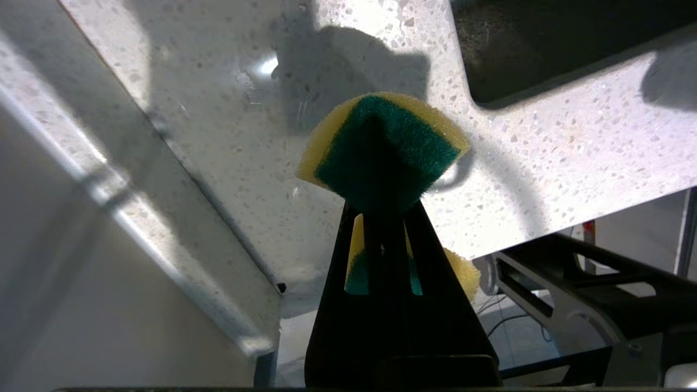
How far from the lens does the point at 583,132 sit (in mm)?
196

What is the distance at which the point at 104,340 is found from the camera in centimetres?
13.5

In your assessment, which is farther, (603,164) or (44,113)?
(603,164)

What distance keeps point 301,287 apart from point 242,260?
0.168ft

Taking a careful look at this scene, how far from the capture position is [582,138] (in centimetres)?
19.8

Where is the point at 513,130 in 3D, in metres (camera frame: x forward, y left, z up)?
(0.193, -0.090, 0.038)

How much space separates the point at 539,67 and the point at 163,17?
18.6cm

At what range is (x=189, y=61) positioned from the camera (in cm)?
16.7

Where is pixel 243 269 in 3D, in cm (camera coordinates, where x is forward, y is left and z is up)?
(21.5, 6.4, -4.2)

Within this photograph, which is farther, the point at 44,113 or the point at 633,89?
the point at 633,89

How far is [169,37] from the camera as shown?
0.531 ft

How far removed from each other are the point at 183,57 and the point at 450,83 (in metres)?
0.130

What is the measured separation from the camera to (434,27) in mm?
165

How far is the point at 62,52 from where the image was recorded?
14.3 centimetres

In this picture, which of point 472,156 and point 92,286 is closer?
point 92,286

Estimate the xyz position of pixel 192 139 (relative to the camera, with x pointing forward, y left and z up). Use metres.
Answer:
(0.187, 0.083, 0.032)

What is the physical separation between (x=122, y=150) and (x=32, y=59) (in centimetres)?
4.3

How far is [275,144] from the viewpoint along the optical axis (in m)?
0.191

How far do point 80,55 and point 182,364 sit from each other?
0.144 meters

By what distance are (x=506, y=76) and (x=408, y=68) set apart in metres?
0.055

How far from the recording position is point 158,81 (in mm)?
171
